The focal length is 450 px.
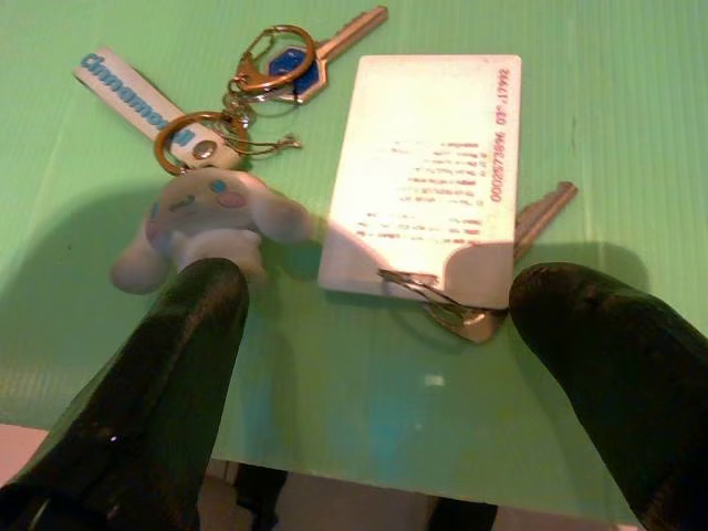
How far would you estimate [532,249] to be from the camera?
117 millimetres

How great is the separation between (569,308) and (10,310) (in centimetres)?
16.4

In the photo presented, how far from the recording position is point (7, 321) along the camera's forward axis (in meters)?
0.143

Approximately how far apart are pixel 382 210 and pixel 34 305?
0.116 metres

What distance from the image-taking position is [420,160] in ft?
0.412

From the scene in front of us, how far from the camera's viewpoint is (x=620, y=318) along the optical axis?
7.1 cm

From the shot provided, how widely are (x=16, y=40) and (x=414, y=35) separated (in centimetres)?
16.9

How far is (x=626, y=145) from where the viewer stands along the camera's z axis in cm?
12.3

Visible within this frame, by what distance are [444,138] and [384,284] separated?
46mm

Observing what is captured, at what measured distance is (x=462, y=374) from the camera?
11.2 centimetres

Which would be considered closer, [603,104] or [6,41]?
[603,104]

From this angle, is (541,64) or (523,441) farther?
(541,64)

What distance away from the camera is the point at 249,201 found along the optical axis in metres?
0.115

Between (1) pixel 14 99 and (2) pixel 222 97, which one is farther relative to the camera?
(1) pixel 14 99

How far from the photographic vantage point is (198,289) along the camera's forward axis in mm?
82

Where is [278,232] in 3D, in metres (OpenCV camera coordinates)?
(-0.020, -0.007, 0.117)

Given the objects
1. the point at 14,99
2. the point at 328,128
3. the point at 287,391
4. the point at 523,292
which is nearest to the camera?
the point at 523,292

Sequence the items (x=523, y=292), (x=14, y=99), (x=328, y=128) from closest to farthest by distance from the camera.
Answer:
(x=523, y=292) < (x=328, y=128) < (x=14, y=99)

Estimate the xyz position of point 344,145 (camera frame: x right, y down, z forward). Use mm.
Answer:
(-3, -34, 133)

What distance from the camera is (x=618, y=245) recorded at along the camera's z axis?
11.5 centimetres

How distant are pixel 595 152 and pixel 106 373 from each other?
128 mm

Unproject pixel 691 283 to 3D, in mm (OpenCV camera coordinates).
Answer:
(83, 6, 110)

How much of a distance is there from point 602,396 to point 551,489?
36 millimetres
